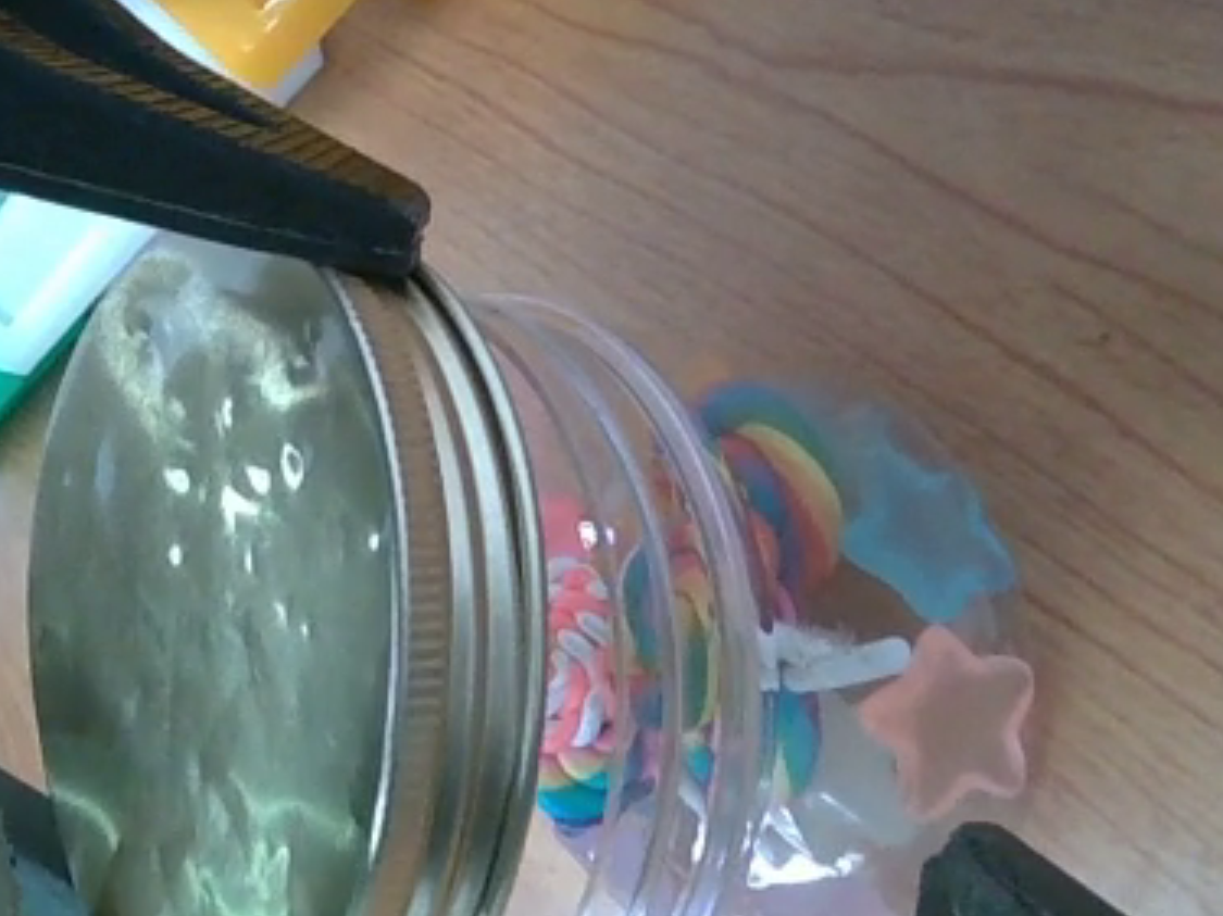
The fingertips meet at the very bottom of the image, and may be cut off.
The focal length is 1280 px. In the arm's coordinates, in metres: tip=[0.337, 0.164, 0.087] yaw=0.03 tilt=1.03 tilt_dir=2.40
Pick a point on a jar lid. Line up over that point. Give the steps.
Jar lid: pixel (288, 572)
Spot straight below the gripper: (475, 884)
Error right in the image: about -0.014 m
Error up in the image: about 0.023 m
Image right, in the arm's axes = (cos(yaw), sin(yaw)) = (cos(0.03), sin(0.03)) = (1.000, 0.030)
Image up, in the arm's axes = (-sin(yaw), cos(yaw)) = (-0.030, 1.000)
Move = error right * image right + error up * image up = -0.014 * (1.000, 0.030) + 0.023 * (-0.030, 1.000) = (-0.015, 0.023) m
Target = tip + move = (0.337, 0.164) + (-0.015, 0.023) = (0.322, 0.187) m
Length of the move = sqrt((-0.015)^2 + 0.023^2) = 0.027 m
Lined up already (within 0.02 m)? 0.027 >= 0.02, so no
